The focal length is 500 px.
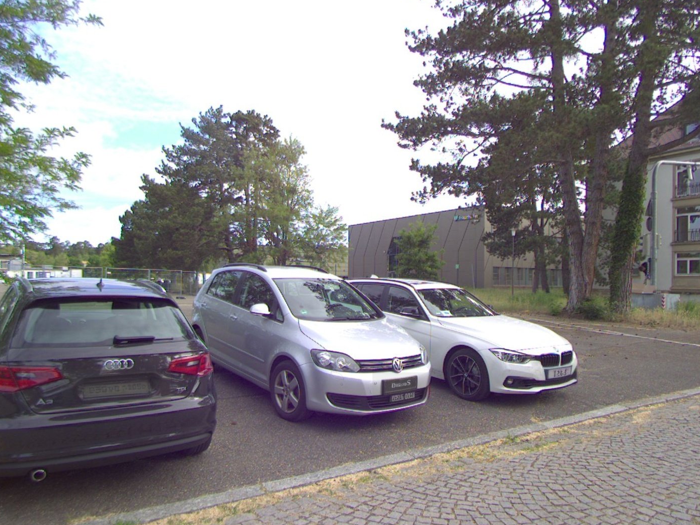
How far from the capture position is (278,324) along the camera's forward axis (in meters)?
5.37

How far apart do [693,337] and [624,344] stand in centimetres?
309

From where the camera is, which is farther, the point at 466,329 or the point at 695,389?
the point at 695,389

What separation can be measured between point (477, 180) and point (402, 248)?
106 feet

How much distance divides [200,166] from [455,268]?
27.5 m

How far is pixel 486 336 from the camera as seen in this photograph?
6.32 metres

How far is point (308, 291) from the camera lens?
7162mm

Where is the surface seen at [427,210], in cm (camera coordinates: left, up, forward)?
(-1002, 653, 6586)

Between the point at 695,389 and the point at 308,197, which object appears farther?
the point at 308,197

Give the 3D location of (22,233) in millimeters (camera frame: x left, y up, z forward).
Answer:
(6346, 546, 9185)

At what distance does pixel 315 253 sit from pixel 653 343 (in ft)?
124

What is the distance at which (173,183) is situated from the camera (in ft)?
156

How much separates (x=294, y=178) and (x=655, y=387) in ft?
124

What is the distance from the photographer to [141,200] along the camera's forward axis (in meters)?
73.8

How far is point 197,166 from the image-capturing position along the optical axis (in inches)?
1867

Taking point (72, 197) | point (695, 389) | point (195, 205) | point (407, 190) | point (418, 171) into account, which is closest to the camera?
point (695, 389)

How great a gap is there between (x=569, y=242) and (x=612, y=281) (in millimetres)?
2039

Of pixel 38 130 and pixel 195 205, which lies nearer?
pixel 38 130

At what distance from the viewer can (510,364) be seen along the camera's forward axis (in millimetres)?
6137

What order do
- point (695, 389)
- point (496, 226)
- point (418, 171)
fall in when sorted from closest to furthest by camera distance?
point (695, 389) < point (418, 171) < point (496, 226)

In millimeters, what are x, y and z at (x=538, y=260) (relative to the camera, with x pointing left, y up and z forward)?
(-17939, 138, 48993)

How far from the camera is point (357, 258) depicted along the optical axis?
7803cm

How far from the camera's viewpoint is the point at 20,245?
9.90m
